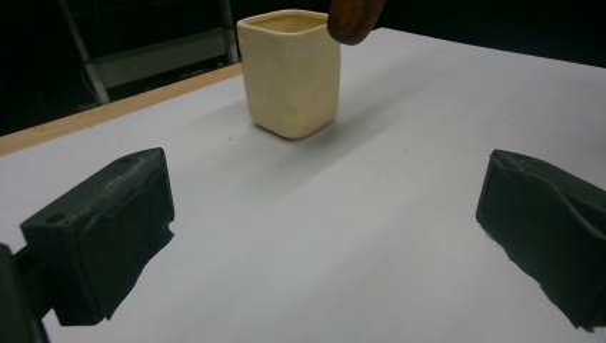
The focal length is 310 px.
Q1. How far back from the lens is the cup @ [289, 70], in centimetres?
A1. approximately 27.9 centimetres

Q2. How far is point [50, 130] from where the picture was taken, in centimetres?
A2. approximately 39.8 centimetres

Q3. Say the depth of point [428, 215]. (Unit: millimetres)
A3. approximately 249 millimetres

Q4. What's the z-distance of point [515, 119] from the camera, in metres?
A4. approximately 0.365 metres

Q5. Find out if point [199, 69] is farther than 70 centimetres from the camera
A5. yes

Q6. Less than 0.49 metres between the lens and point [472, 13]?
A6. no

